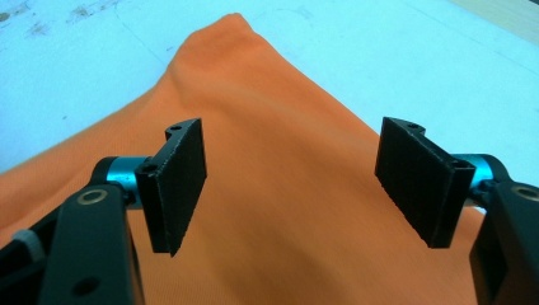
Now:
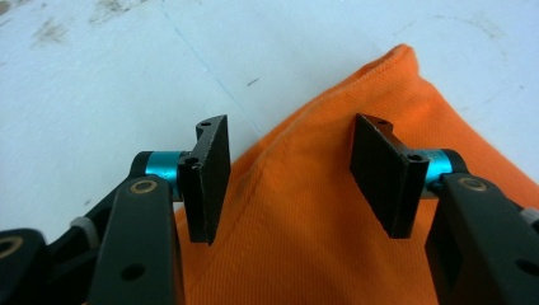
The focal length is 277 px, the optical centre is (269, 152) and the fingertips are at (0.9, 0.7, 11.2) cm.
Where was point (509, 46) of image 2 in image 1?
[314, 21]
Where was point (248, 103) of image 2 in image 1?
[166, 59]
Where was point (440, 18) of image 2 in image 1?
[280, 10]
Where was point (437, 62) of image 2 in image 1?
[277, 32]
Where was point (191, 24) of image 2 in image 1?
[133, 21]
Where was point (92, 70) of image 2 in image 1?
[68, 49]
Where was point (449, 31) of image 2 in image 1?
[284, 16]
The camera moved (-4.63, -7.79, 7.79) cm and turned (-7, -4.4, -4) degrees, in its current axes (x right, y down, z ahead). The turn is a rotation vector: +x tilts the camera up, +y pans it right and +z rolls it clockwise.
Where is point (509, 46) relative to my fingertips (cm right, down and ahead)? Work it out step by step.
Same point in image 1: (314, 21)
Lens distortion: small
With the camera's turn undone = (314, 21) rotated by (7, 4.4, 4) degrees = (351, -21)
Disparity in x = 351 - 509 = -158 px
Pixels from centre = 351 - 269 = 82 px
Depth = (focal length · move right - pixels from centre · move ahead) / disparity = (277 · (-4.63) - 82 · 7.79) / (-158) = (-1282.51 - 638.78) / (-158) = -1921.29 / (-158) = 12.2 cm
Right of the camera = (x - centre x) · depth / focal length = (509 - 269) · 12.2 / 277 = 10.6 cm
Down from the camera = (y - centre y) · depth / focal length = (46 - 152) · 12.2 / 277 = -4.7 cm
From the fingertips = (right, down, depth) - fingertips = (10.6, -4.7, 12.2) - (0.9, 0.7, 11.2) = (9.7, -5.4, 1.0) cm
Between the fingers? no
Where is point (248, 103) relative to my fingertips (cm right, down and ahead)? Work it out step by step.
Same point in image 1: (166, 59)
Lens distortion: small
With the camera's turn undone = (166, 59) rotated by (7, 4.4, 4) degrees = (193, 16)
Disparity in y = 16 - 103 = -87 px
Pixels from centre = 16 - 152 = -136 px
Depth = (focal length · move down - pixels from centre · move ahead) / disparity = (277 · (-7.79) - (-136) · 7.79) / (-87) = (-2157.83 - (-1059.44)) / (-87) = -1098.39 / (-87) = 12.6 cm
Right of the camera = (x - centre x) · depth / focal length = (248 - 269) · 12.6 / 277 = -1.0 cm
Down from the camera = (y - centre y) · depth / focal length = (103 - 152) · 12.6 / 277 = -2.2 cm
From the fingertips = (right, down, depth) - fingertips = (-1.0, -2.2, 12.6) - (0.9, 0.7, 11.2) = (-1.9, -2.9, 1.4) cm
Between the fingers? no
